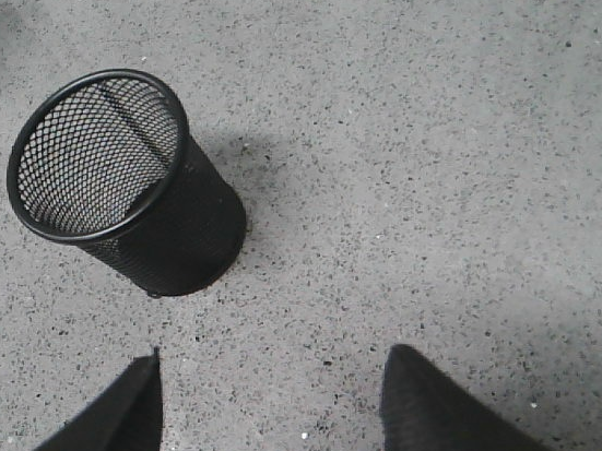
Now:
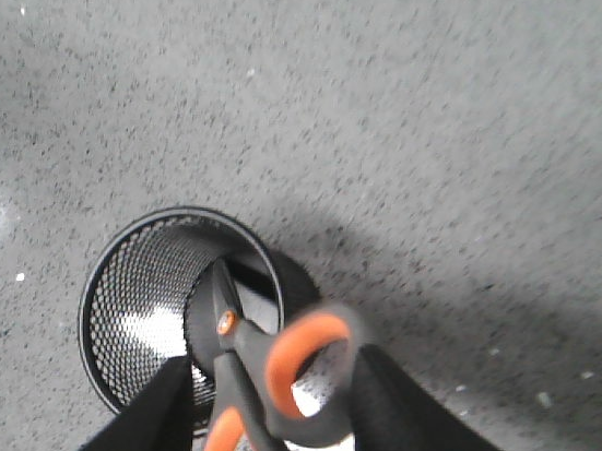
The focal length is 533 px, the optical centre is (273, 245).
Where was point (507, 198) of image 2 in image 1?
[364, 76]
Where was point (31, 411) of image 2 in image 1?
out of view
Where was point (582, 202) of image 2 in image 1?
[420, 61]
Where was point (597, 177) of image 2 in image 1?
[424, 42]
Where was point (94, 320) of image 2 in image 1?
[21, 188]
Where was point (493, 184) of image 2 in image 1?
[351, 70]
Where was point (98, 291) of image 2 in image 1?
[22, 164]
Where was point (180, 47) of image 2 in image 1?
[84, 55]
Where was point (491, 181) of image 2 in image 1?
[349, 69]
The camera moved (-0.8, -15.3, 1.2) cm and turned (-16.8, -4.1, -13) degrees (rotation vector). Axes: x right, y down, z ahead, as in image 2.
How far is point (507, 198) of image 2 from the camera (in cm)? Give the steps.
Same point in image 1: (364, 76)
Lens distortion: small
With the camera's turn undone = (364, 76) rotated by (16.8, 4.1, 13) degrees = (482, -88)
Disparity in y = -88 - 198 = -286 px
Pixels from centre = -88 - 245 = -333 px
Depth = (focal length × move down - pixels from centre × move ahead) / disparity = (533 × (-15.3) - (-333) × 1.2) / (-286) = (-8154.9 - (-399.6)) / (-286) = -7755.3 / (-286) = 27.1 cm
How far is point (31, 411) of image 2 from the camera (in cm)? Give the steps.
Same point in image 1: out of view, so can't triangulate
Depth ≈ 32.9 cm
